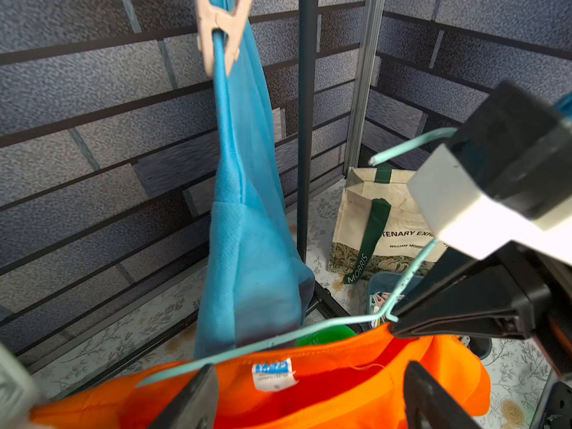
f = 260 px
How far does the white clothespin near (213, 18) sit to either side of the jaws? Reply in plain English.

The left/right displacement of the white clothespin near (213, 18) relative to the tool tip is 4.5 cm to the left.

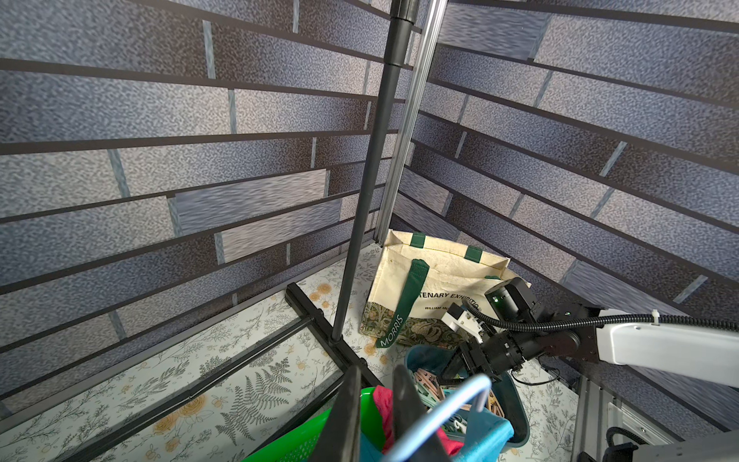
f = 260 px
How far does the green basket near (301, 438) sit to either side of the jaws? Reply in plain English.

The left/right displacement of the green basket near (301, 438) relative to the tool tip is 10.5 cm to the left.

